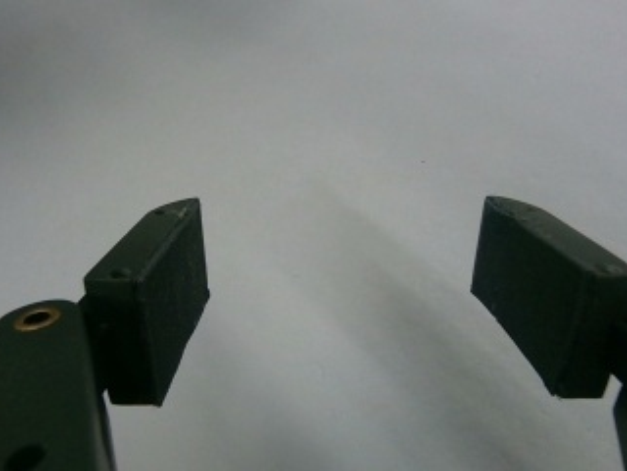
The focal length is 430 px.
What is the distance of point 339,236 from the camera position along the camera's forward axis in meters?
0.163

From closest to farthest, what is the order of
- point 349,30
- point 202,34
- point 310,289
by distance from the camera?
1. point 310,289
2. point 349,30
3. point 202,34

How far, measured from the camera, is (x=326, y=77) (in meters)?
0.200

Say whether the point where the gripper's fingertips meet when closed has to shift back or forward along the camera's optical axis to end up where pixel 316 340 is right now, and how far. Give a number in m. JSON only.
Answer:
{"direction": "forward", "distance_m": 0.035}

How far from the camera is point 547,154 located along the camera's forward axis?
0.521 ft

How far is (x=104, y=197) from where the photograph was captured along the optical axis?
19.8 cm

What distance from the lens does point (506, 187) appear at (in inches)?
6.17

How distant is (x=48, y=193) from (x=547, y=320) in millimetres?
219

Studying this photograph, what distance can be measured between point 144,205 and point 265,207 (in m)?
0.058

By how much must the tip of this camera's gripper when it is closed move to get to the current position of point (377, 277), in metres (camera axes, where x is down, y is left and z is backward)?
(0.009, -0.015, -0.040)

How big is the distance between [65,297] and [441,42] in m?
0.200

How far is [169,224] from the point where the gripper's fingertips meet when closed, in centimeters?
4.6

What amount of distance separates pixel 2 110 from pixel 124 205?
4.82 inches

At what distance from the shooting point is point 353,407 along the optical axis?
13.5cm

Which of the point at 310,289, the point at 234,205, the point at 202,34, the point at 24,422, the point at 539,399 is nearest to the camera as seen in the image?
the point at 24,422

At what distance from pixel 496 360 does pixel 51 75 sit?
276 millimetres

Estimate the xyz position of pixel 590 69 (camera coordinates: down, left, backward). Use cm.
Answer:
(-6.7, -11.2, -17.1)

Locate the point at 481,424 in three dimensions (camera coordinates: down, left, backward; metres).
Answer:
(0.056, -0.049, -0.125)

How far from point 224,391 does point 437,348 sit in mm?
73

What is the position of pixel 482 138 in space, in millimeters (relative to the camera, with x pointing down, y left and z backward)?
(-38, -67, -168)

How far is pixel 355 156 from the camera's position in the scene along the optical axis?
17.7 cm

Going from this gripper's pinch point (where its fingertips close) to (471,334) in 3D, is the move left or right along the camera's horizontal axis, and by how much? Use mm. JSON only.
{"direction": "right", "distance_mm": 43}

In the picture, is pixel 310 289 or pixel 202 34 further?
pixel 202 34

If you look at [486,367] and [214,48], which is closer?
[486,367]

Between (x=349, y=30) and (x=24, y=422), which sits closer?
(x=24, y=422)

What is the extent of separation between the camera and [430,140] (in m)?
0.173

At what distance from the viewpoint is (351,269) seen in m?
0.156
